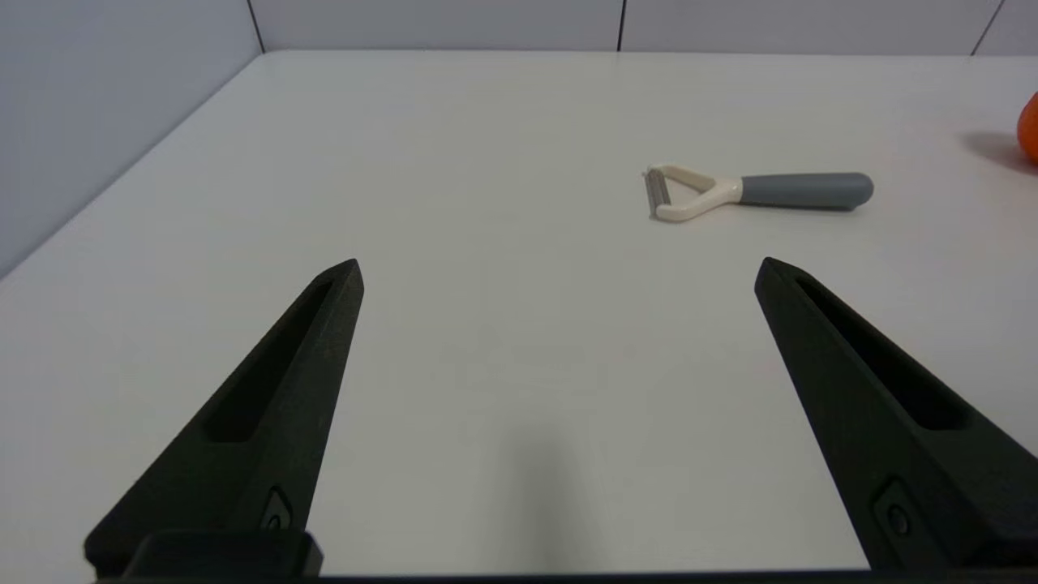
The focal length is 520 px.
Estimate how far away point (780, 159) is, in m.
0.40
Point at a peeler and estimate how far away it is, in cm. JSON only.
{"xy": [830, 189], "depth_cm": 33.5}
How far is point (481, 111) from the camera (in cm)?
46.5
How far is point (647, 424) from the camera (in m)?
0.23
